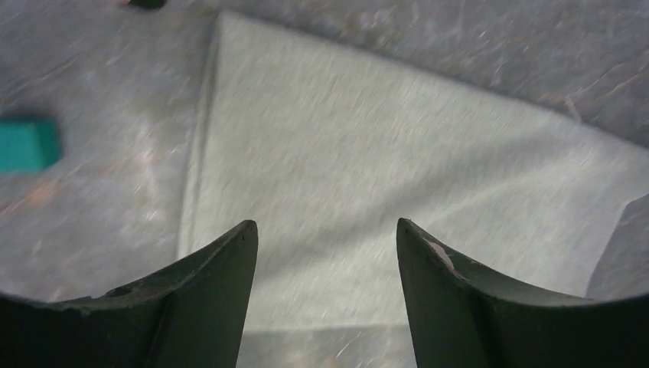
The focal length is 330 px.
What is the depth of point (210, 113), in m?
0.221
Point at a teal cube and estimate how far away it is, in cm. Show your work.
Pixel: (30, 147)
Endpoints: (30, 119), (30, 172)
Apparent span = 172 - 119 = 53 px
True span ≈ 2.8 cm
Depth = focal length × true span / apparent span = 330 × 2.8 / 53 = 17.4 cm
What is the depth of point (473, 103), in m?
0.285
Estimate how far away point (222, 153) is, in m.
0.231
